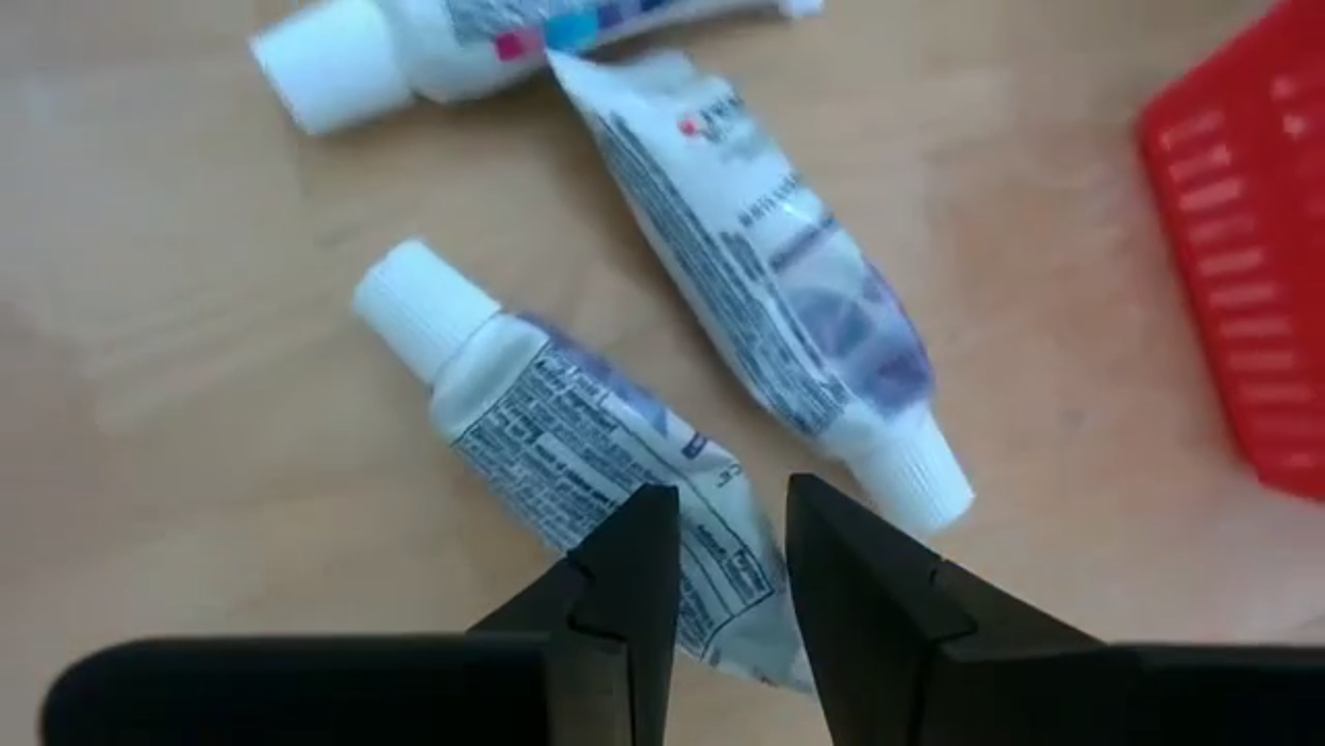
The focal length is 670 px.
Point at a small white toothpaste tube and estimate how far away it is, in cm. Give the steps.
Location: (798, 309)
Edge pixels: (604, 64), (960, 517)
Size in pixels = sqrt((960 - 604)**2 + (517 - 64)**2) = 576 px
Actual size ~ 9.9 cm
Distance = focal length * actual size / size in pixels = 670 * 9.9 / 576 = 11.5 cm
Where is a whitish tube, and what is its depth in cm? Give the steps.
Location: (568, 436)
Edge pixels: (543, 540), (653, 398)
Size in pixels = sqrt((653 - 543)**2 + (540 - 398)**2) = 180 px
Actual size ~ 2.9 cm
Distance = focal length * actual size / size in pixels = 670 * 2.9 / 180 = 10.8 cm
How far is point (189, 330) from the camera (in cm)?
11.0
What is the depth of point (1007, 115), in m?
0.14
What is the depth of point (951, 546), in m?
0.14
